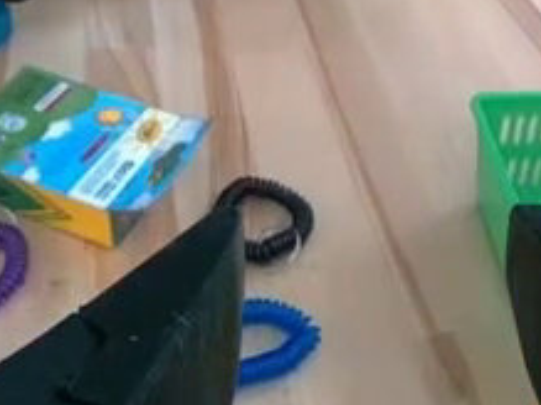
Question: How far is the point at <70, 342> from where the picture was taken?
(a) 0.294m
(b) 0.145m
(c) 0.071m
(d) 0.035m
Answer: (c) 0.071m

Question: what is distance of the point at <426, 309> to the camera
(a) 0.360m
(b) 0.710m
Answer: (a) 0.360m

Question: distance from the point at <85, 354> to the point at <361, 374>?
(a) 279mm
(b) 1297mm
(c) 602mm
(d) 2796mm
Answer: (a) 279mm

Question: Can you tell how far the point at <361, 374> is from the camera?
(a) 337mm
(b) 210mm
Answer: (a) 337mm

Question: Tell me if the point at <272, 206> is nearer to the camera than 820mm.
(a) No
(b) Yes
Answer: (b) Yes

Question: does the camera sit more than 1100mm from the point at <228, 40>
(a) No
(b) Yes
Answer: (a) No

